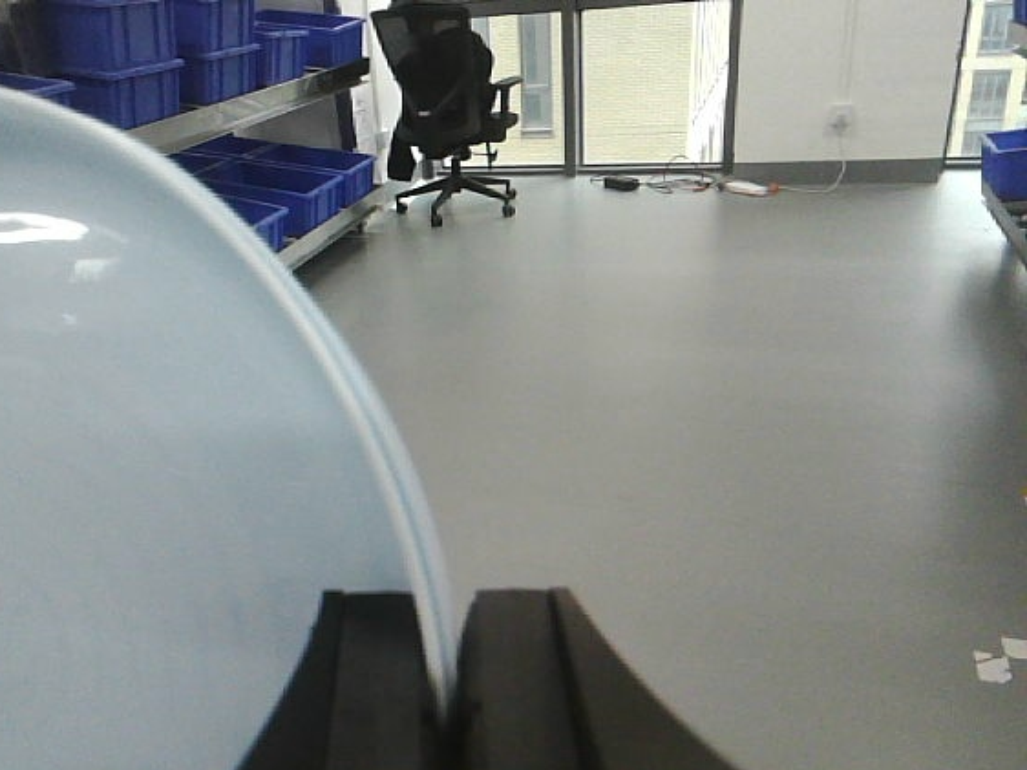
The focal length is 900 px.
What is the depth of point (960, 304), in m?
2.839
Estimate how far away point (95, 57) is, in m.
2.289
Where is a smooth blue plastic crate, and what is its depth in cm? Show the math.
Location: (216, 77)
Edges: (215, 51), (225, 99)
Size in the image = sqrt((225 - 215)^2 + (99 - 51)^2) = 49 px
Real size ≈ 15.0 cm
Depth = focal length * real size / size in the image = 900 * 15.0 / 49 = 275.5 cm
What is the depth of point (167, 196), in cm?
13.3
